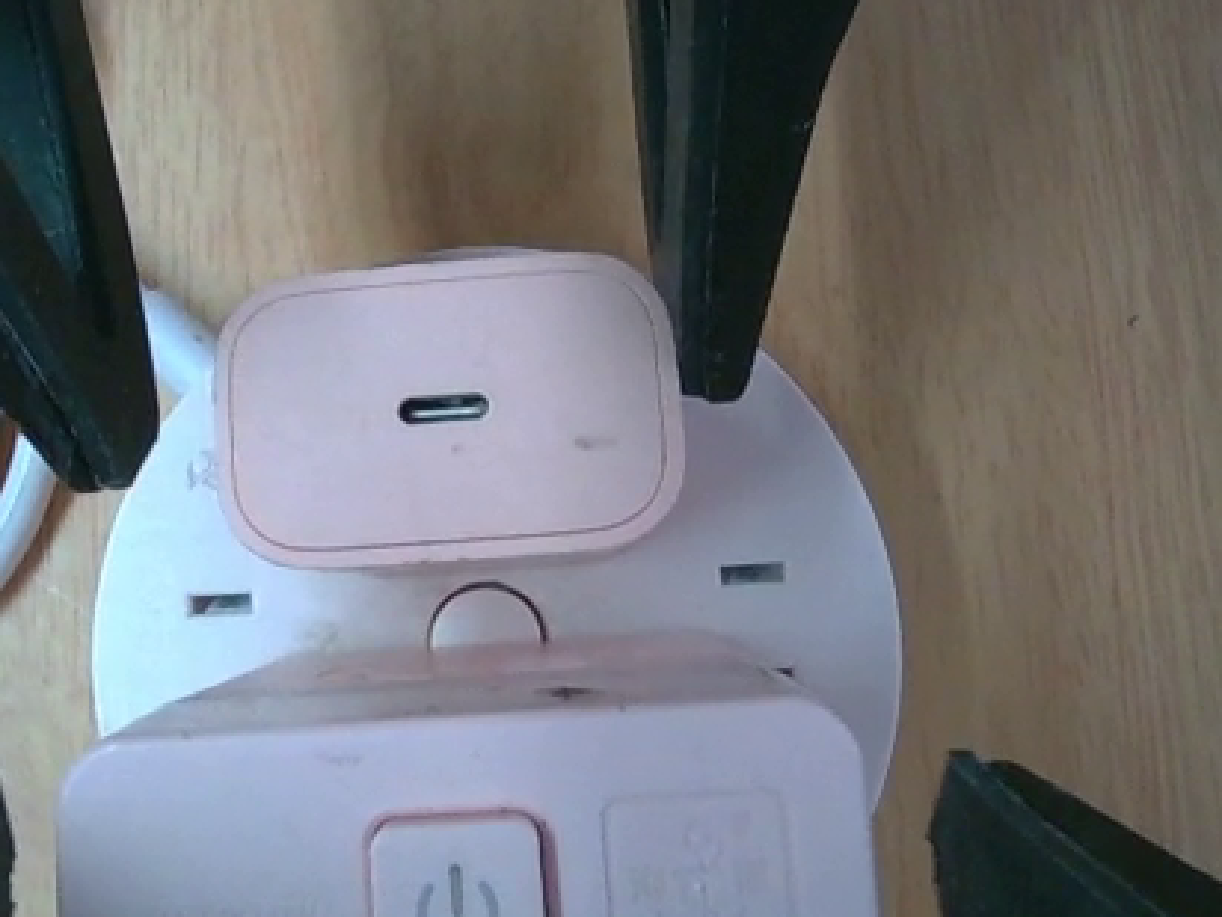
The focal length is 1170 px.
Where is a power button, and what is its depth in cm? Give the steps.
Pixel: (458, 909)
Edges: (375, 914), (544, 903)
Apparent size = √((544 − 375)² + (914 − 903)²) = 169 px
Real size ≈ 1.2 cm
Distance = focal length × real size / apparent size = 1170 × 1.2 / 169 = 8.3 cm
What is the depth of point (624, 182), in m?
0.180
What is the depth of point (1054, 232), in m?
0.173
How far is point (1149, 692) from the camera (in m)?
0.163
